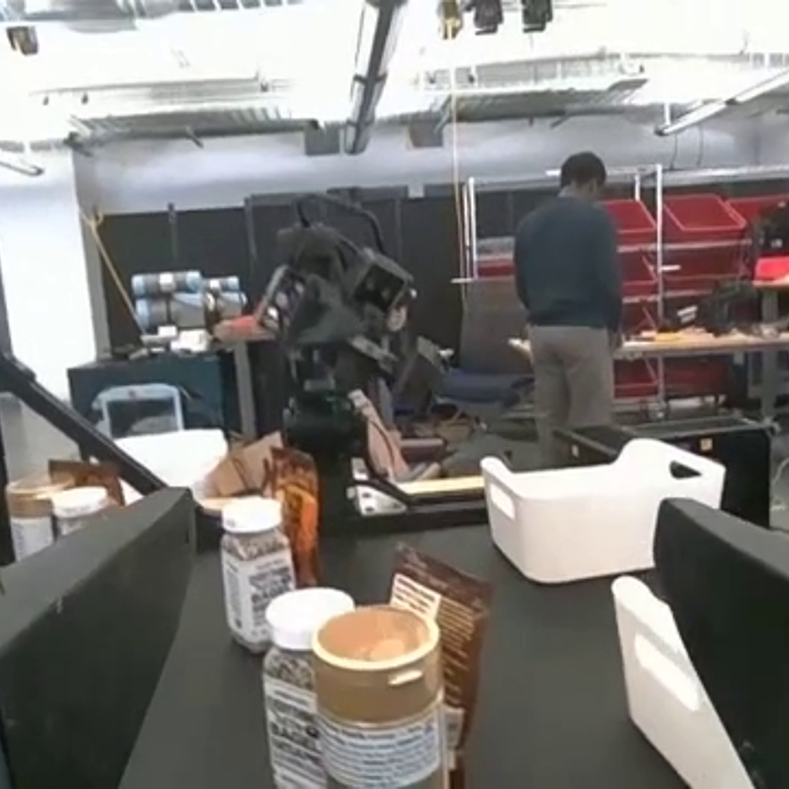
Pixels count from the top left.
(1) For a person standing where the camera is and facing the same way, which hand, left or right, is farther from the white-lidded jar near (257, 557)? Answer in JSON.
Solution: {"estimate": "right"}
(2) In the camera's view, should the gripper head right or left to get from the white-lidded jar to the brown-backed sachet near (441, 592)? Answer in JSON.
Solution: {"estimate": "right"}
